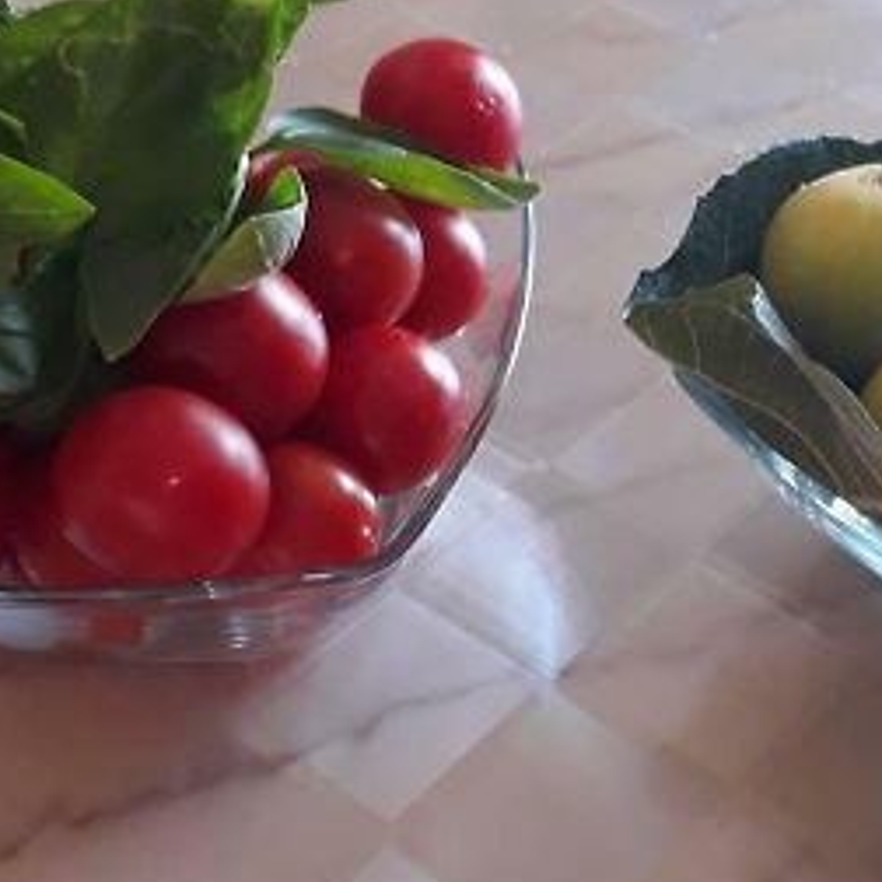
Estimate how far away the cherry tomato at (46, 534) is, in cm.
43.7
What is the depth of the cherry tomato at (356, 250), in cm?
48.7
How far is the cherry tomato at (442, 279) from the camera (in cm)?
53.0
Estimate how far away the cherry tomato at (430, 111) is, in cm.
54.6
